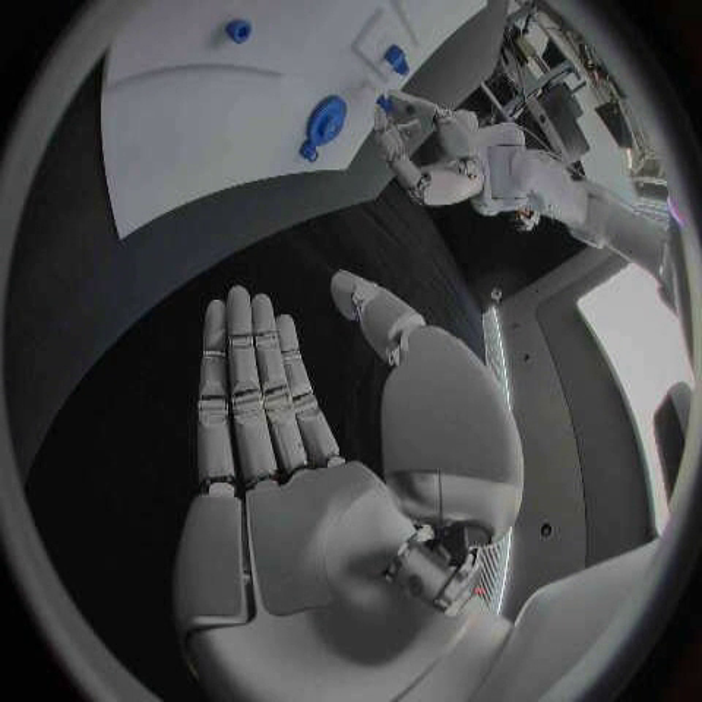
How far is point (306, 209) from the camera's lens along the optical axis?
39.1 centimetres

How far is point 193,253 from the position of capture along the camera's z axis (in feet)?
0.677

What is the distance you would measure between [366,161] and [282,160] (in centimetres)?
28.9

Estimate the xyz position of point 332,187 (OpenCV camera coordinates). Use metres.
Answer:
(-0.030, -0.305, 0.401)

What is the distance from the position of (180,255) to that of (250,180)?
117mm

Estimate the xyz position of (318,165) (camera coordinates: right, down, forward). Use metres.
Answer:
(-0.047, -0.252, 0.278)

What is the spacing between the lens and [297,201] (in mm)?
337

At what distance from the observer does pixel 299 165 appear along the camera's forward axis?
0.794 ft

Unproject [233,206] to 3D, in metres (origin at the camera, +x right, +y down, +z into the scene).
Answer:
(-0.151, -0.155, 0.212)

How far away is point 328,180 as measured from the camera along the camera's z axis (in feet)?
1.172

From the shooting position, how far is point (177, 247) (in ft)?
0.567

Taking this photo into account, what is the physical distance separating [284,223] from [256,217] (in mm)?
96

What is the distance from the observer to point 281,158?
0.668 ft

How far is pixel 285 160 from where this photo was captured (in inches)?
8.34

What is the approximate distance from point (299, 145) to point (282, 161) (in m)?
0.028

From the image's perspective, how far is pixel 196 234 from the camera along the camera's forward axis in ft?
0.619
